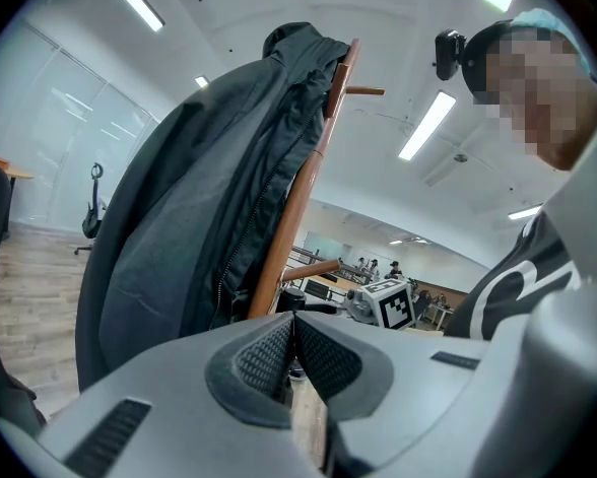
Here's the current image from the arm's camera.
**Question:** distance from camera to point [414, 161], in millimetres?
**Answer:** Maybe 2650 mm.

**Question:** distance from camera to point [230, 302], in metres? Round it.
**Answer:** Somewhere near 0.18 m.

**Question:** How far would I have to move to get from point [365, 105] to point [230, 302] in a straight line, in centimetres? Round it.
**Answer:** About 331 cm, straight-line.

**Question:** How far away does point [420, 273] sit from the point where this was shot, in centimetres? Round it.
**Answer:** Around 405 cm.

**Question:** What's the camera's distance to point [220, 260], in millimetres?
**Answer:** Roughly 186 mm.

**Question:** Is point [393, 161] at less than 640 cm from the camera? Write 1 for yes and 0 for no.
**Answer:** 1

